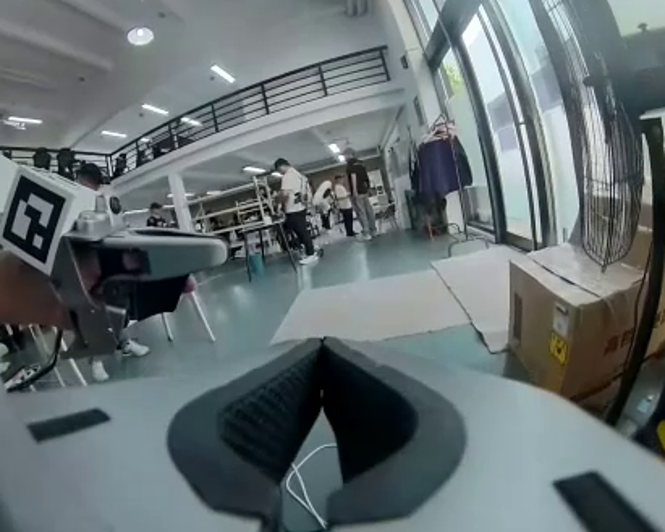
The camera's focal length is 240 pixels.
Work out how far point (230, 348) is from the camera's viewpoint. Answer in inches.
about 67.8 inches
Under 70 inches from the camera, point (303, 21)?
nope
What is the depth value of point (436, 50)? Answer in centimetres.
about 225.4 centimetres
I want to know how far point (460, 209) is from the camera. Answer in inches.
about 127.4 inches
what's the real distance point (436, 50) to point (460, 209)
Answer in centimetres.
about 221.2 centimetres
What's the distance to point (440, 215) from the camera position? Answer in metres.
about 3.421 metres
